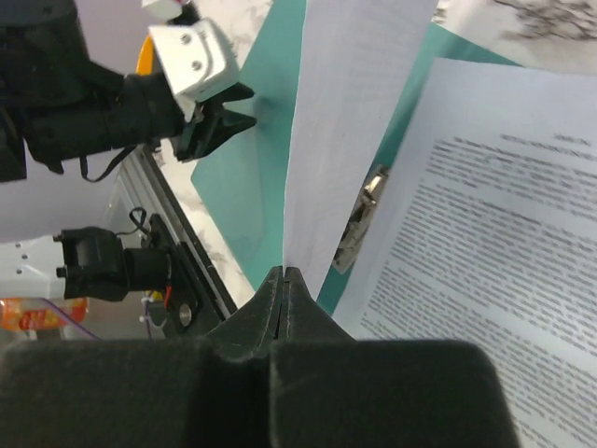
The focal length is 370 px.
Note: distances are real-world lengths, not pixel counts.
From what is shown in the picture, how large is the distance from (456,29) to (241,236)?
0.297 metres

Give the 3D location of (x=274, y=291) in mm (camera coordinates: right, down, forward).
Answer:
(-8, 20, 112)

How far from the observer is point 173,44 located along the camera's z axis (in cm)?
24.7

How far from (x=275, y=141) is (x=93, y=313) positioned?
0.638 meters

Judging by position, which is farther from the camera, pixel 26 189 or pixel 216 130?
pixel 26 189

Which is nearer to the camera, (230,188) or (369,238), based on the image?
(369,238)

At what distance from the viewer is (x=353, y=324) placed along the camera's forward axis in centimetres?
31.8

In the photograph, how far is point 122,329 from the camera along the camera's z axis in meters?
0.670

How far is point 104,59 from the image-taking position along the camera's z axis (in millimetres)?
580

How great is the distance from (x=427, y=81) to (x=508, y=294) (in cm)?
16.7

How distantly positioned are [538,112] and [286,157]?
0.230m

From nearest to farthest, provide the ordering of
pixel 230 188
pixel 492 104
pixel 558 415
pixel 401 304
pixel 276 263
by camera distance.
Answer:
pixel 558 415
pixel 492 104
pixel 401 304
pixel 276 263
pixel 230 188

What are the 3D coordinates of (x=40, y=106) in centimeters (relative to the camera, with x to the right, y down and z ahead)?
(-18.9, -8.6, 26.2)

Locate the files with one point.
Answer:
(346, 122)

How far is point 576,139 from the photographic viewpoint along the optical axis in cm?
21.4

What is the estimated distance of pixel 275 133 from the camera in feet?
1.326

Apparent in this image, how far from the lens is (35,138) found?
26.9 centimetres

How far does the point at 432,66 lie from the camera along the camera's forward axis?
28.0cm
